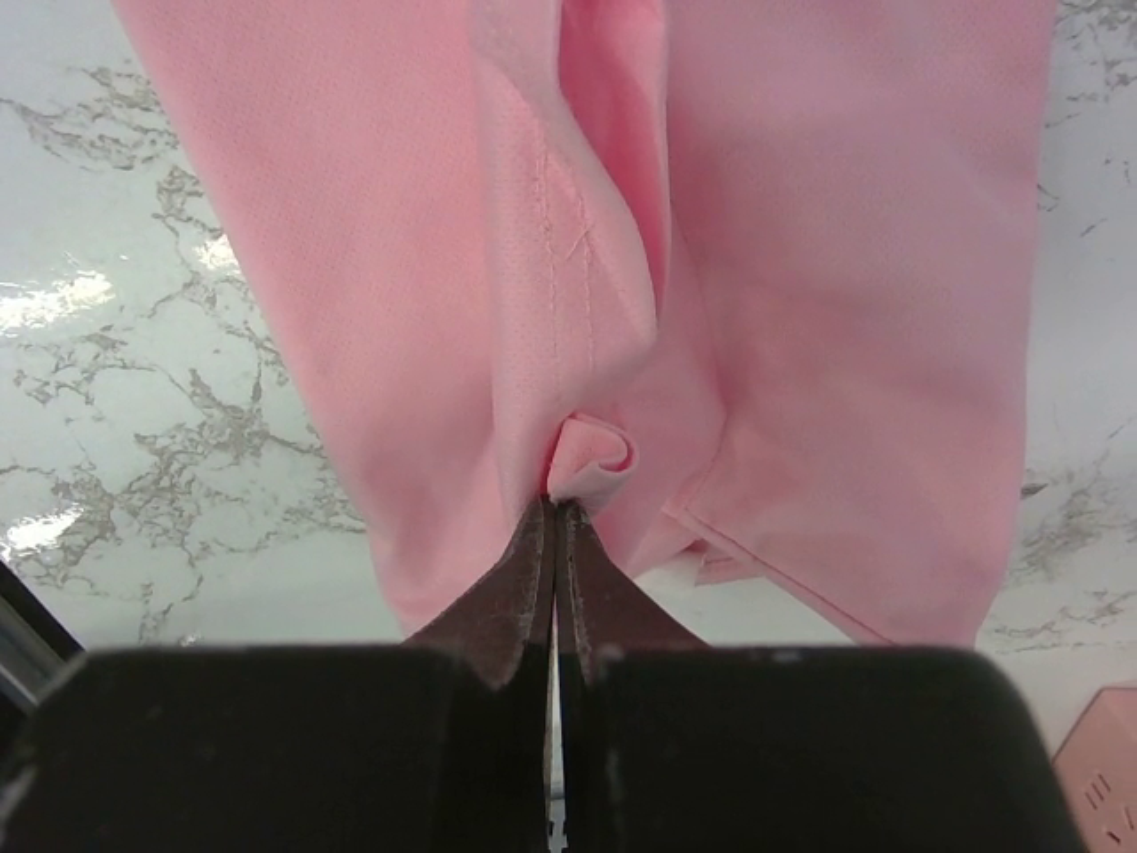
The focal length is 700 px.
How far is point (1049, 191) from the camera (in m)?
0.18
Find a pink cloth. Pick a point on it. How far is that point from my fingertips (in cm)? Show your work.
Where the fingertips would meet: at (556, 525), depth ≈ 14.9 cm
Pink cloth: at (752, 176), depth ≈ 16.7 cm
Forward = object depth - fingertip depth = 16.7 - 14.9 = 1.8 cm
Right of the fingertips ≈ 4.7 cm
Down from the fingertips ≈ -8.1 cm
Total distance = √(forward² + right² + down²) = √(1.8² + 4.7² + (-8.1)²) = 9.5 cm
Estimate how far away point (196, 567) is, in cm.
25.4
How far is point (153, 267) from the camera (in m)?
0.19
